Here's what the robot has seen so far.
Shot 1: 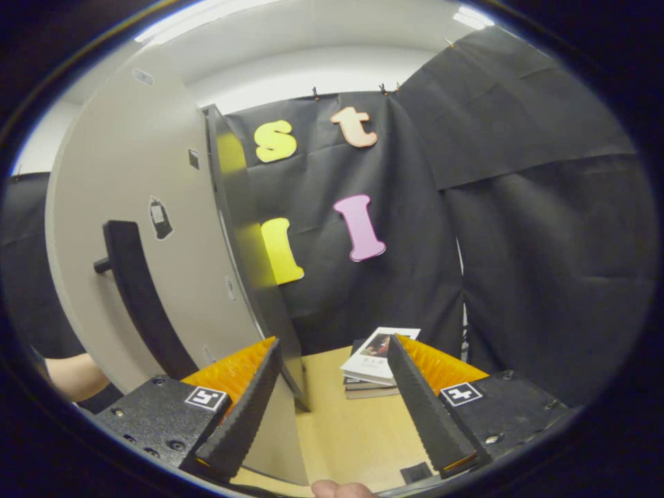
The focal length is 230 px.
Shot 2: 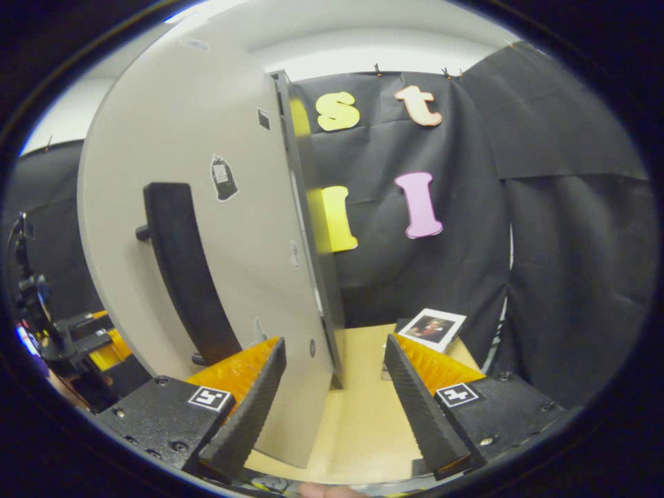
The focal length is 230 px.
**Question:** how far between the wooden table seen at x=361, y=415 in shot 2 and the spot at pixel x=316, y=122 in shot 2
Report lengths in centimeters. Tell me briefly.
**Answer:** roughly 124.4 cm

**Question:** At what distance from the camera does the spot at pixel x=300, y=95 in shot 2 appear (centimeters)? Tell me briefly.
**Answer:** Roughly 84.3 cm from the viewpoint.

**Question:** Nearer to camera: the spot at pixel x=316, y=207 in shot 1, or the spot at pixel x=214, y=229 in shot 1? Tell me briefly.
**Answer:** I'd say the spot at pixel x=214, y=229 in shot 1.

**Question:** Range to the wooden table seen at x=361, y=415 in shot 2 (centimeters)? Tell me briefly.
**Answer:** I'd say 40.0 cm.

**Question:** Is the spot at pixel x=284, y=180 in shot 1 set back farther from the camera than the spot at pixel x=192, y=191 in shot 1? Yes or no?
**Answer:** Yes.

